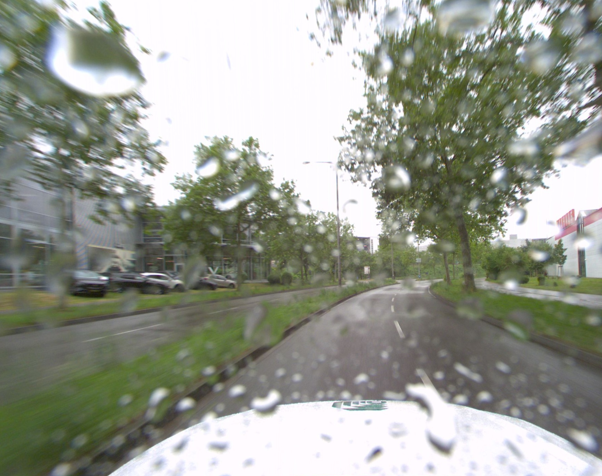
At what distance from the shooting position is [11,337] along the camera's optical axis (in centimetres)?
1007

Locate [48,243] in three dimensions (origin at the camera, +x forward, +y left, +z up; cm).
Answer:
(3056, 1983, -70)

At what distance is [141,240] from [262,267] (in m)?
16.0

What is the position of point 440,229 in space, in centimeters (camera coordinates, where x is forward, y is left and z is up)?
(3525, -1560, 97)

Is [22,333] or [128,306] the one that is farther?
[128,306]

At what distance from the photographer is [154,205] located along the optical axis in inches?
691

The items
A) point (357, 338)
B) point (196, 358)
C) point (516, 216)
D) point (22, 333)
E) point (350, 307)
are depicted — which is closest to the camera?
point (196, 358)

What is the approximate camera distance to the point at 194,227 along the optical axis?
26619 millimetres

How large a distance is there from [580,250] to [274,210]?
1997 inches

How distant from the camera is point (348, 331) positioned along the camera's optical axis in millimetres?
8872

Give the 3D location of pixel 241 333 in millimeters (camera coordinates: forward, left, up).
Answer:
(7209, 1213, -2011)

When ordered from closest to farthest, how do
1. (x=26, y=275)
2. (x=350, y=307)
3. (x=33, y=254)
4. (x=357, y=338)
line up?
1. (x=357, y=338)
2. (x=350, y=307)
3. (x=26, y=275)
4. (x=33, y=254)

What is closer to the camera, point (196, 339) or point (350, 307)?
point (196, 339)

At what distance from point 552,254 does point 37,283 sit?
196 ft

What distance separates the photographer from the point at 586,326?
251 inches

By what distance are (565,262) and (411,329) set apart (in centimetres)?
4134

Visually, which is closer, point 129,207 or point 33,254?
point 129,207

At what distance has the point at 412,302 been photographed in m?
18.0

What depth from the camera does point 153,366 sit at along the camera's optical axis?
4.68m

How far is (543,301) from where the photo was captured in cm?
1124

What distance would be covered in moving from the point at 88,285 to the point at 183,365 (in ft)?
73.9

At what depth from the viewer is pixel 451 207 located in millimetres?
21617

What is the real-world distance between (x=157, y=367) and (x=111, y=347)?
0.88 meters
